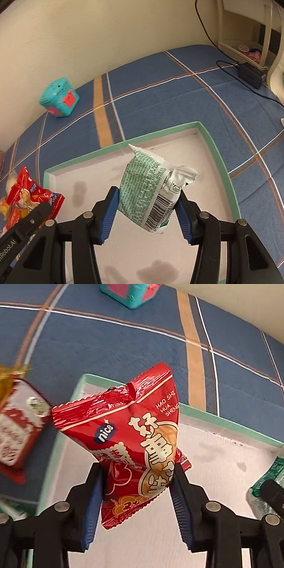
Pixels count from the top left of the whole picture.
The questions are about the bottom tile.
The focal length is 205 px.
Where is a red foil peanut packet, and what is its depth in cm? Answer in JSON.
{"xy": [132, 441], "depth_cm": 9.4}
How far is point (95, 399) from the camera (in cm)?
9.8
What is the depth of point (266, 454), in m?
0.251
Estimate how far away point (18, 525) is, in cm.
6.6
